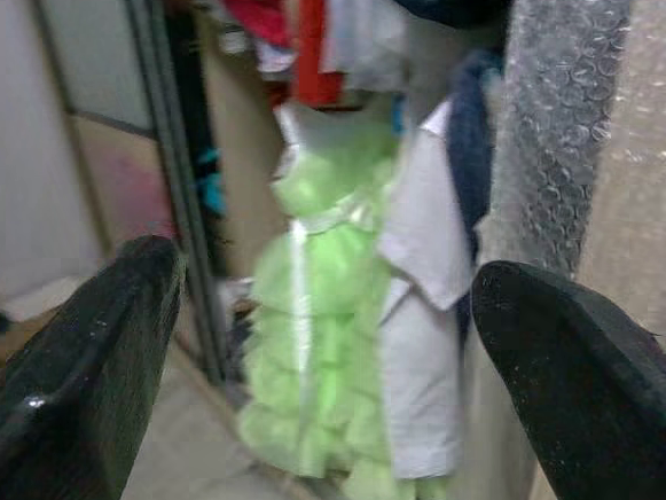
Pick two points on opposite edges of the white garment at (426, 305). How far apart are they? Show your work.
Real size ≈ 42.4 cm
Edge pixels: (424, 123), (428, 476)
Size in pixels = √((428 - 424)² + (476 - 123)²) = 353 px
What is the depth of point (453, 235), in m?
0.476
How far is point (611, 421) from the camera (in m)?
0.063
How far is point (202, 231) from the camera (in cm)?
94.2
